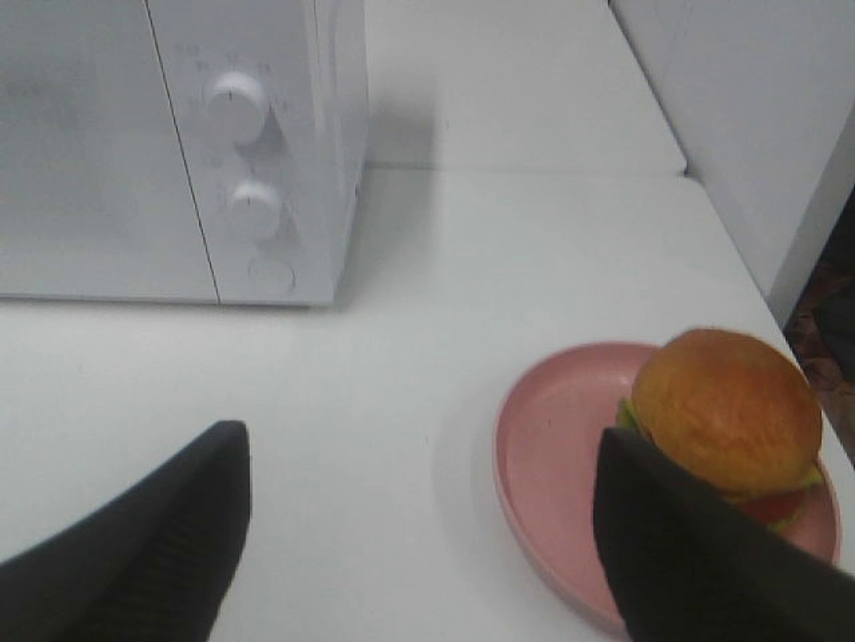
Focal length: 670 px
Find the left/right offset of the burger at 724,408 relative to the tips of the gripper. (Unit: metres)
Looks like 0.147 m to the right.

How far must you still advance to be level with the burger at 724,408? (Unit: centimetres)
I'd say 18.0 cm.

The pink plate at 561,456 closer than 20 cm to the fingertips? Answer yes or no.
No

